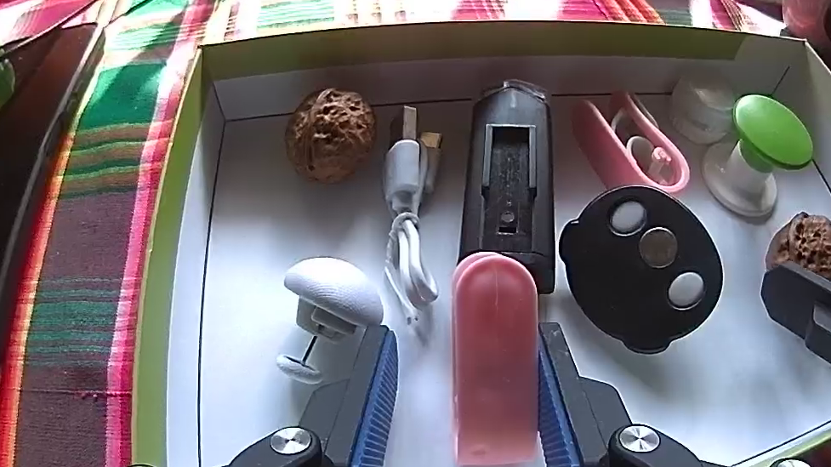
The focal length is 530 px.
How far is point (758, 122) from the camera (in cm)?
15.6
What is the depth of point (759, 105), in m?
0.161
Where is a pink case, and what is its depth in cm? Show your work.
Position in the image: (492, 290)
Edges: (452, 358), (537, 358)
Size in pixels = 537 - 452 = 85 px
Actual size: about 1.8 cm
Depth = focal length * actual size / size in pixels = 530 * 1.8 / 85 = 11.2 cm
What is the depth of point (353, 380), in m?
0.095
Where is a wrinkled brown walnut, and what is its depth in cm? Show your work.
Position in the image: (332, 129)
Edges: (330, 88), (330, 182)
Size in pixels = 182 - 88 = 94 px
Actual size: about 2.9 cm
Depth = focal length * actual size / size in pixels = 530 * 2.9 / 94 = 16.4 cm
